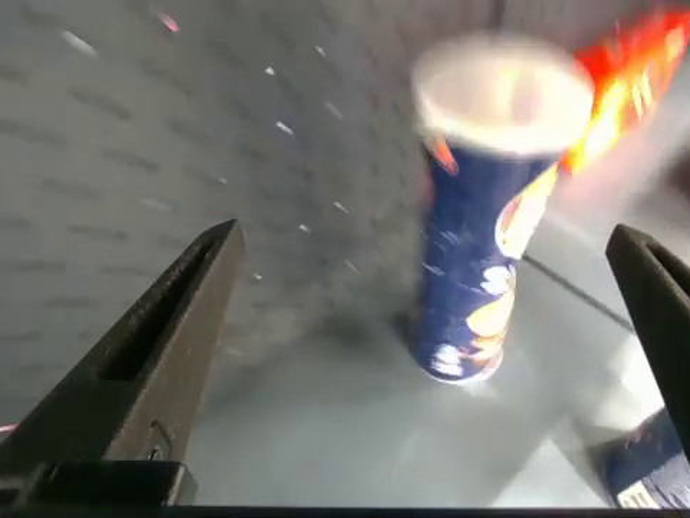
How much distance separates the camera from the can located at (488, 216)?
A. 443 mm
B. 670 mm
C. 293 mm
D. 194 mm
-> D.
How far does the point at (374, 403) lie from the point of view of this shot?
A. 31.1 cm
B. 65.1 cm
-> A.
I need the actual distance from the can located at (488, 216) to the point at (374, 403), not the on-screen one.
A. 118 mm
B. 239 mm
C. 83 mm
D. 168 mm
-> D.
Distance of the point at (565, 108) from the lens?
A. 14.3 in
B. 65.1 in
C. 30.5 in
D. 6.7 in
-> D.
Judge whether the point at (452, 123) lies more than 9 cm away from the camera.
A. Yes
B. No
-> A.
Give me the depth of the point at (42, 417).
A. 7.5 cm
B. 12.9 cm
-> A.
